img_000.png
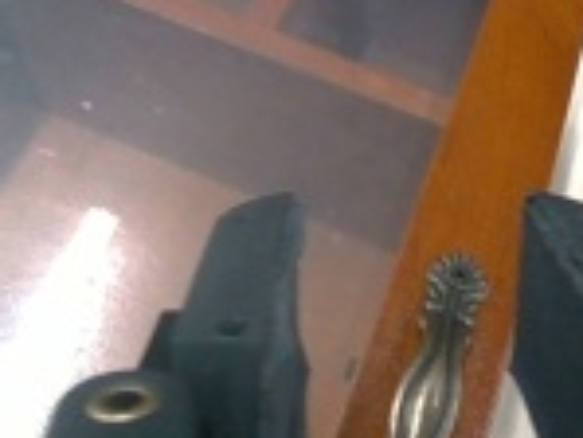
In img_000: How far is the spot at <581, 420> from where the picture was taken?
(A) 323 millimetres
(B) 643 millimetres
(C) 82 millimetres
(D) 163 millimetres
C
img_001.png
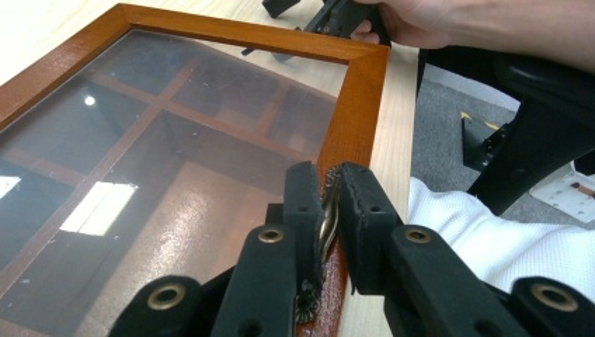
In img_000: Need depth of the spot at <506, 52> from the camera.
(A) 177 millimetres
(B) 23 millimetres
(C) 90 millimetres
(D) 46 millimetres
A
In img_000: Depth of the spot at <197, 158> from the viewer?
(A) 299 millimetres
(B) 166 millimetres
B
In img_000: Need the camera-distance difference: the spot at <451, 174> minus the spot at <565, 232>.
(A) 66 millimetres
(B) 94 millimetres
A
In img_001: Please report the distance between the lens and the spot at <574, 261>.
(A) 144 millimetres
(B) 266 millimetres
B
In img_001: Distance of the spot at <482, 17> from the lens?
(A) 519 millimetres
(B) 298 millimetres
B
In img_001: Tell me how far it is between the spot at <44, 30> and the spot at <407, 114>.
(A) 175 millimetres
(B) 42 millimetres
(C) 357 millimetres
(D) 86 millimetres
C
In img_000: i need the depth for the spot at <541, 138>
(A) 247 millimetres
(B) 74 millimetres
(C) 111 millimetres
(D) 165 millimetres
D
